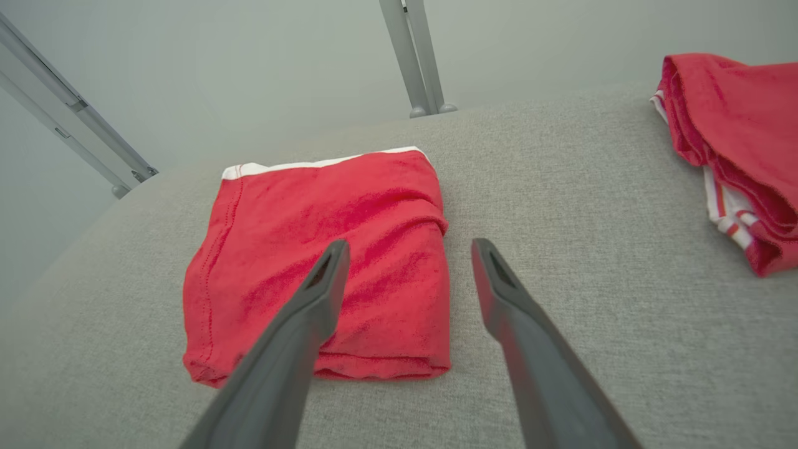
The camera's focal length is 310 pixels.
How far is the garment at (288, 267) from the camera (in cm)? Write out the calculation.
Physical span ≈ 16.5 cm
Opposite edges: (186, 272), (445, 261)
Span in the image = √((445 - 186)² + (272 - 261)²) = 259 px
Depth = focal length · physical span / span in the image = 310 · 16.5 / 259 = 19.7 cm
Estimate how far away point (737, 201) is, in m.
0.162
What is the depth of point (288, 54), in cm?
66.9
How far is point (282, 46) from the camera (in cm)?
65.9
